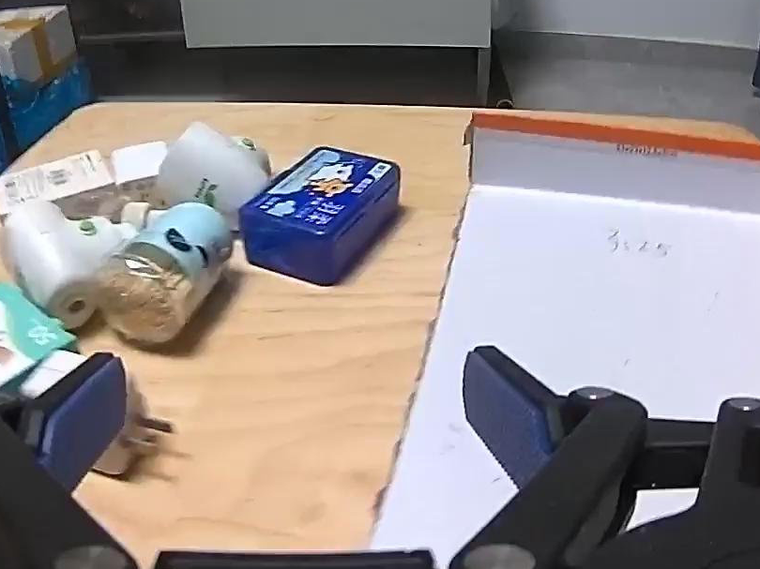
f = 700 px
For someone facing the lens head-on, which arm, right or left, could reach the orange-rimmed white box at pixel (673,271) without crossing their body?
Answer: Left.
Measuring sideways from the orange-rimmed white box at pixel (673,271), which edge of the frame, left or right, could a ruler reach only in the longest distance?
Answer: Left.
